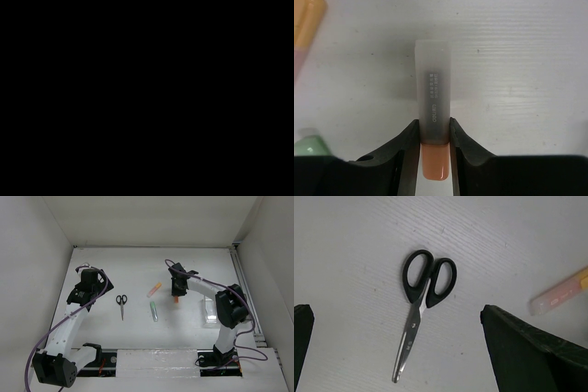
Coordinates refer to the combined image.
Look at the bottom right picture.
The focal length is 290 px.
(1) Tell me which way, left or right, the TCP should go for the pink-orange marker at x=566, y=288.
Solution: Confirmed: right.
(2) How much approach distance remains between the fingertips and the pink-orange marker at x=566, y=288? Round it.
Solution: About 6 in along the axis.
